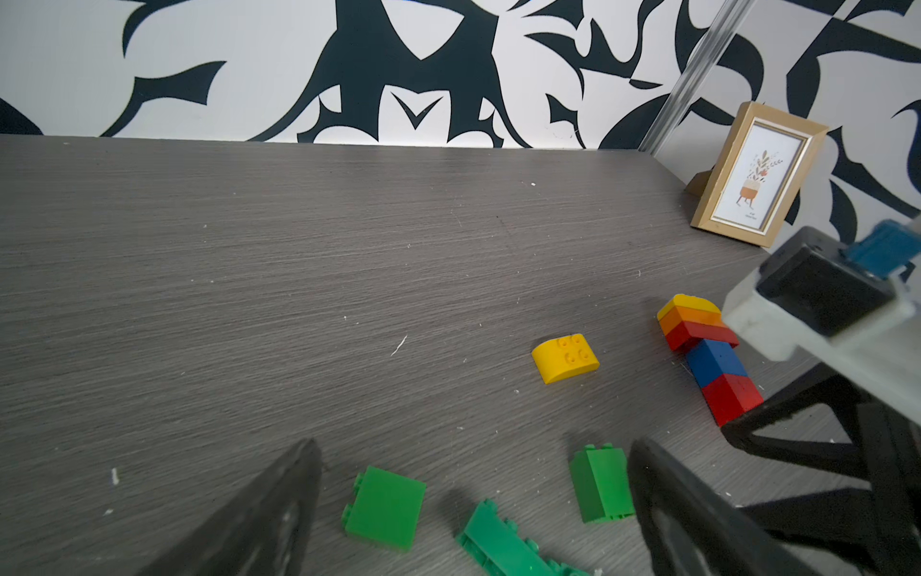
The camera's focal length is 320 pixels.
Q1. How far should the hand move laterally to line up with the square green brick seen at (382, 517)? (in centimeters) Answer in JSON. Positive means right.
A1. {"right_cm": -5.0}

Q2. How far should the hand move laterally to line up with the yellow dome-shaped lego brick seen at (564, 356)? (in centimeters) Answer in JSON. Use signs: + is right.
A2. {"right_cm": 9.0}

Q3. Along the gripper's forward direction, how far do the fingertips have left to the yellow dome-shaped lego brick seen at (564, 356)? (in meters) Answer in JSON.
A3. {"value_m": 0.179}

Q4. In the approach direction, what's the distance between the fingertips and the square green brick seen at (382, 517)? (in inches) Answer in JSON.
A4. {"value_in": 1.7}

